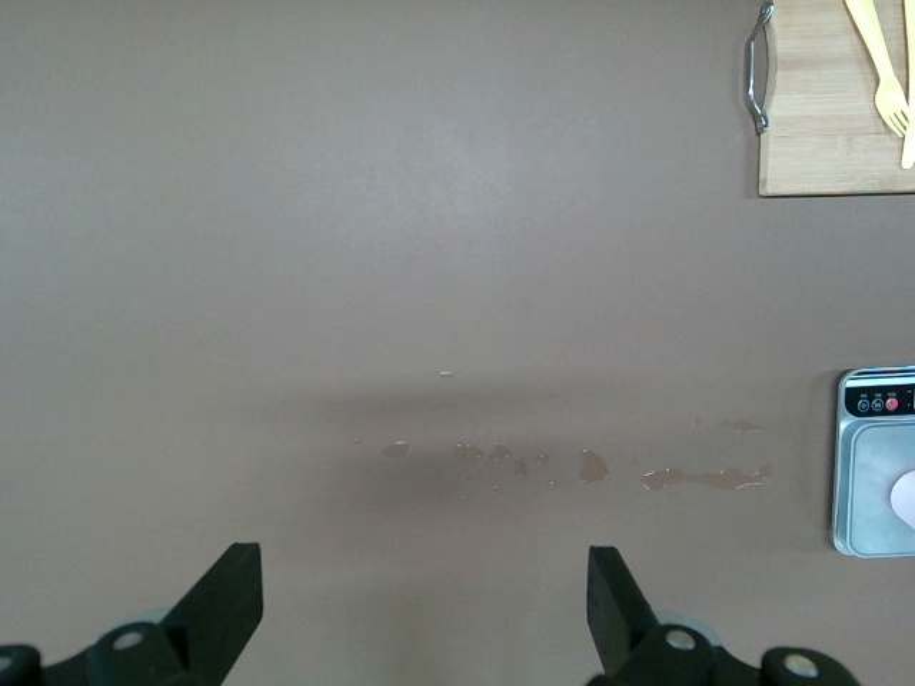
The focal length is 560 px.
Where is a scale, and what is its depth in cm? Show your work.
Location: (875, 425)
Edge pixels: (874, 368), (874, 556)
Span in the image = 556 - 368 = 188 px
Real span ~ 19.5 cm
Distance = focal length * real span / span in the image = 560 * 19.5 / 188 = 58.1 cm
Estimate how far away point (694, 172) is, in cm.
54.5
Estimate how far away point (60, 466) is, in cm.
58.1
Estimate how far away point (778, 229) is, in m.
0.554
